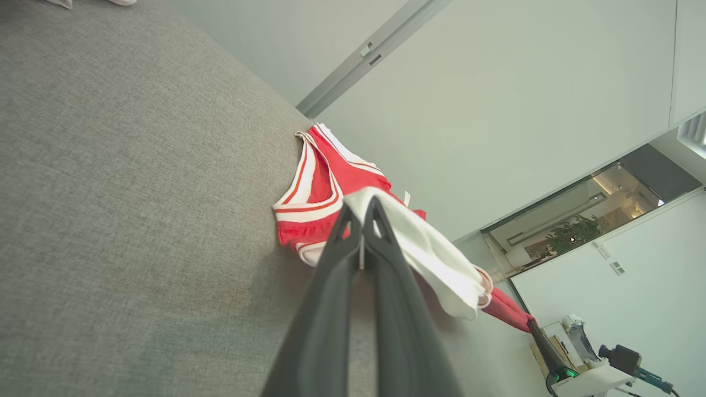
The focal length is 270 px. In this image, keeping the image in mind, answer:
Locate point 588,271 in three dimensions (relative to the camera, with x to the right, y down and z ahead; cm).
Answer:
(264.8, 90.5, 293.5)

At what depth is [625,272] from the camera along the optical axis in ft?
8.945

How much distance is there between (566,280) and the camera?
3.036 metres

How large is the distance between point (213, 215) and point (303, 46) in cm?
58.4

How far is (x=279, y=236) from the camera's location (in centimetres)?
23.8

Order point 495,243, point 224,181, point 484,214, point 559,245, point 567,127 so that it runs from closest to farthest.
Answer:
point 224,181 < point 567,127 < point 484,214 < point 559,245 < point 495,243

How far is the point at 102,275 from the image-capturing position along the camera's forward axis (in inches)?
5.21

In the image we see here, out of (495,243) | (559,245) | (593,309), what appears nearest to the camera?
(593,309)

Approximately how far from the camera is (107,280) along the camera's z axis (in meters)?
0.133

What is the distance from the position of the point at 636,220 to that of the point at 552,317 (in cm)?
142.9

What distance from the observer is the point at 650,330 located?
95.02 inches

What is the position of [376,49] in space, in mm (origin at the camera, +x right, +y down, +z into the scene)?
(62, -362, 690)

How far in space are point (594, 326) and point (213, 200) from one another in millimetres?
3875

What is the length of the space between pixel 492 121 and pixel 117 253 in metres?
0.990

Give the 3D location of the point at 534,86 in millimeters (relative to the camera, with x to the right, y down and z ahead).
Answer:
(557, -318, 811)

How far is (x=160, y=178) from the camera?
18.1 centimetres

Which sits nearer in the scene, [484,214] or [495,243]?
[484,214]

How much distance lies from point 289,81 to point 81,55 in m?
0.563

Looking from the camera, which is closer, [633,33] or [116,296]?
[116,296]

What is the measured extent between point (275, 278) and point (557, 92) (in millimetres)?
1012

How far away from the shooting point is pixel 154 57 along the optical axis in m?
0.234

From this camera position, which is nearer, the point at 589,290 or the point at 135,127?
the point at 135,127

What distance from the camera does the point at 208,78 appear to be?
283 mm
